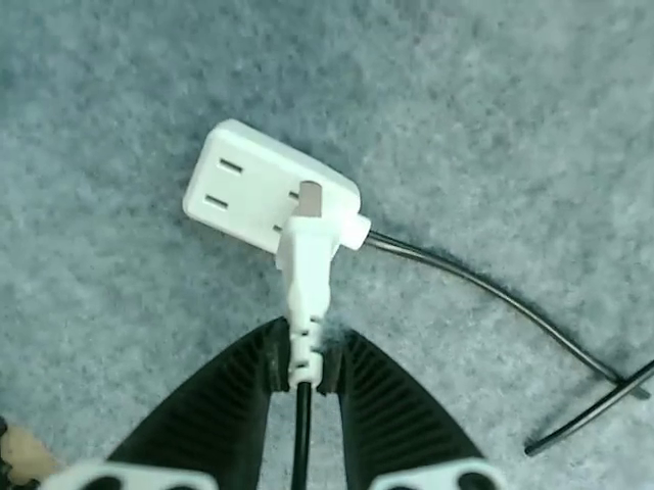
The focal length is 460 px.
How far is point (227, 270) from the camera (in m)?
0.17
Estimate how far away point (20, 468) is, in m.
0.20
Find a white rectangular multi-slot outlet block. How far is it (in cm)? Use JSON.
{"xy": [243, 188], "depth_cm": 13.6}
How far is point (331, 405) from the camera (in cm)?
18.7
